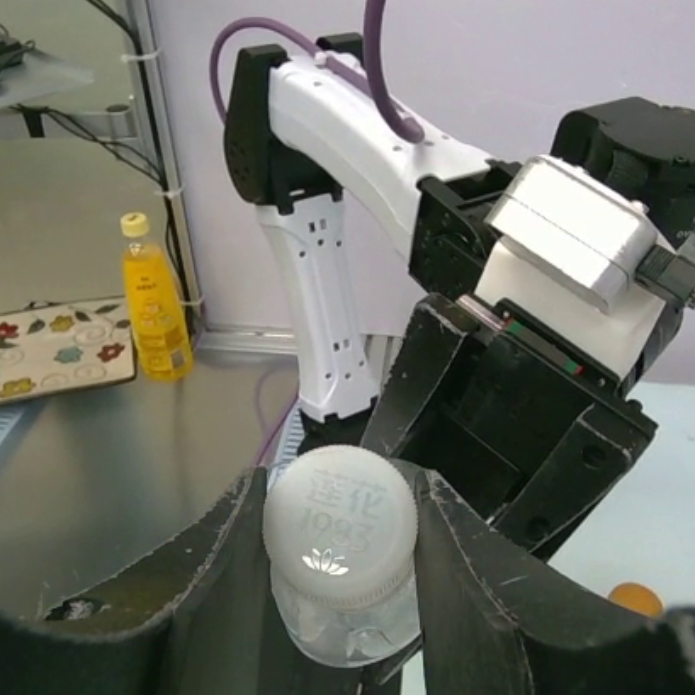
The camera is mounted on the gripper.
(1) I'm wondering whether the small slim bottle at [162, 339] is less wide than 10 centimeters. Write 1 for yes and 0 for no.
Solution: 1
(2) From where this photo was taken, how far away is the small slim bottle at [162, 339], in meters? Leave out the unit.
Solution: 0.842
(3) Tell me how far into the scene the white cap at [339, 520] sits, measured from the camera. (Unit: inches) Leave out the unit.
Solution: 5.3
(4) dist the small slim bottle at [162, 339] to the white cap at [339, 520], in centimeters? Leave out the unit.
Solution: 75.2
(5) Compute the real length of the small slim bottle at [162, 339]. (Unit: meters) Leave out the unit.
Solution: 0.220
